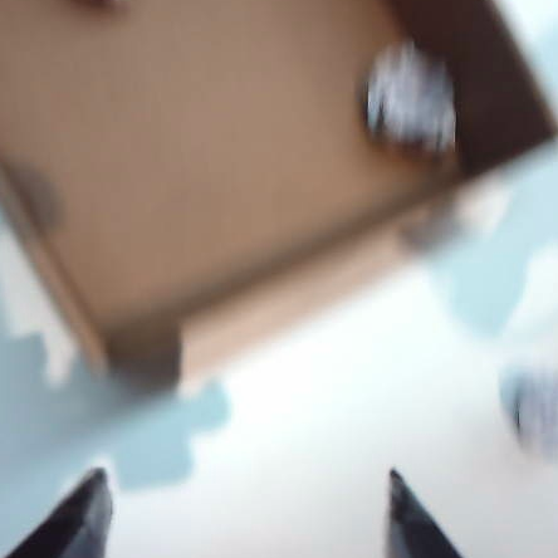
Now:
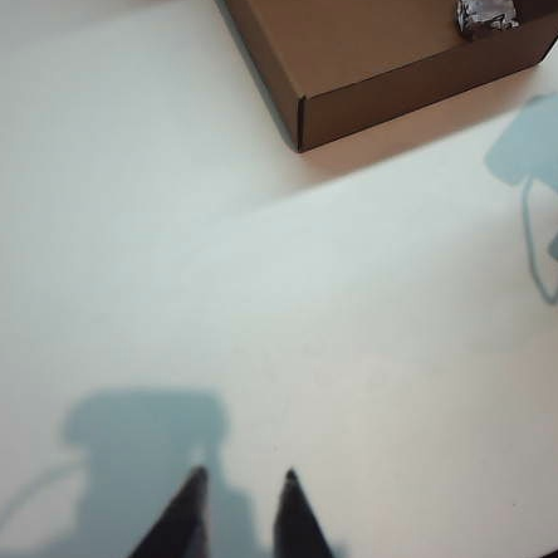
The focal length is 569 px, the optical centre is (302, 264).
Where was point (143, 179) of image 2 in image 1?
out of view
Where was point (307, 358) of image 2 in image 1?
out of view
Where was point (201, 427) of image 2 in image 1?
out of view
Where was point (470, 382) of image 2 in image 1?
out of view
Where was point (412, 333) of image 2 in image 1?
out of view
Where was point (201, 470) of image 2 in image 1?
on the gripper
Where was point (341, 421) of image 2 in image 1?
out of view
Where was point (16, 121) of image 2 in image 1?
out of view
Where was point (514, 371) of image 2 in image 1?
out of view
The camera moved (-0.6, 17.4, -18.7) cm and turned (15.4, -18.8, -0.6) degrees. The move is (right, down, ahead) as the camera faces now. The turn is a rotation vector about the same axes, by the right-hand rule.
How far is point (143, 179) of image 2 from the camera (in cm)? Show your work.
In image 1: out of view, so can't triangulate
Depth by eye ≈ 40.0 cm
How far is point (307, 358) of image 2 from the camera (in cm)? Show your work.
In image 1: out of view, so can't triangulate
Depth by eye ≈ 36.0 cm
